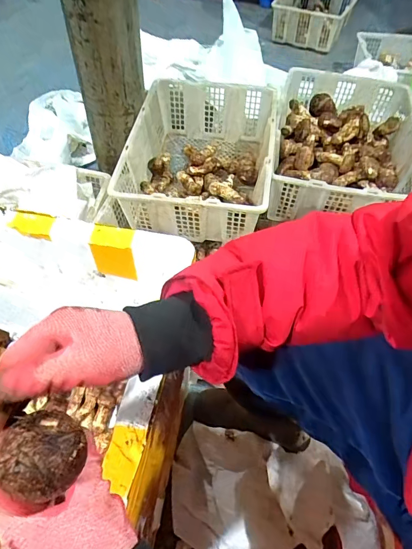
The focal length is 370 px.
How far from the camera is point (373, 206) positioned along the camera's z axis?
360mm

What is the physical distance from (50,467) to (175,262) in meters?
0.32

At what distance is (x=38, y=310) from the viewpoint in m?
0.67

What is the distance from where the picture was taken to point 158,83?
102.0 centimetres

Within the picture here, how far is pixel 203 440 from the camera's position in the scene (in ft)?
2.46

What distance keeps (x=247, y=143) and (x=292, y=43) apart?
97.8 centimetres

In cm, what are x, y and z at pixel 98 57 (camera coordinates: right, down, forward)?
(-24.0, -48.6, 82.3)

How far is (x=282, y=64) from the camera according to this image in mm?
1744

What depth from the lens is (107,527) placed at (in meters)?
0.23

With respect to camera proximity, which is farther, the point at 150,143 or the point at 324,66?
the point at 324,66

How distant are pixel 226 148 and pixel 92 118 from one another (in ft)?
1.28

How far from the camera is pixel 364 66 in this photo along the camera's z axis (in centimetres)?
127.4

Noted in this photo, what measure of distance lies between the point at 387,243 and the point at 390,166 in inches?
29.70

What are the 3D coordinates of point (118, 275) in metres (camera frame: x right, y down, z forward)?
(-0.126, 0.001, 0.533)

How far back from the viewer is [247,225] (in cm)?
82.0

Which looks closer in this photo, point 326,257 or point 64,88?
point 326,257

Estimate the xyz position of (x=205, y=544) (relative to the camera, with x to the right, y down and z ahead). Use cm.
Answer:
(-0.1, 49.5, 67.5)

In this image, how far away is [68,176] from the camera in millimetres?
1029

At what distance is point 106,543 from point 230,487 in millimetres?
527

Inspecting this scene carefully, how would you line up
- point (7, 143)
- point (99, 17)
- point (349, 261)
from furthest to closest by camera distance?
point (7, 143)
point (99, 17)
point (349, 261)

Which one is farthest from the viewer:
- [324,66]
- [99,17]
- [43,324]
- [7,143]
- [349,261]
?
[324,66]

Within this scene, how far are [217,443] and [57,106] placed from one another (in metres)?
1.28

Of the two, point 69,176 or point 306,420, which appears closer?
point 306,420
